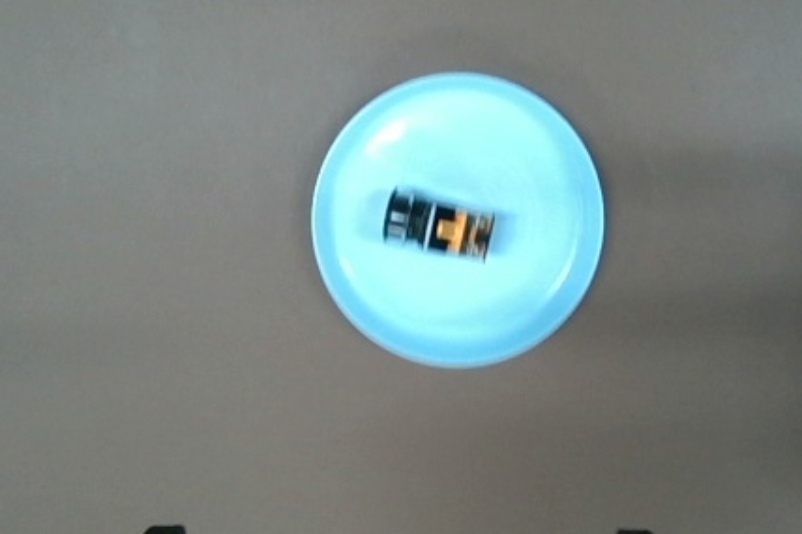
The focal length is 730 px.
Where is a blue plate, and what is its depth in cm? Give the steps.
Position in the image: (471, 141)
Opposite edges: (457, 74), (457, 366)
Size in the image = 366 − 74 = 292 px
Real size ≈ 18.7 cm
Depth = focal length × real size ÷ size in the image = 730 × 18.7 ÷ 292 = 46.8 cm
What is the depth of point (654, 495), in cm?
52.1
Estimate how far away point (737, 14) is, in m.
0.45
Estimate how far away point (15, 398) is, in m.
0.52
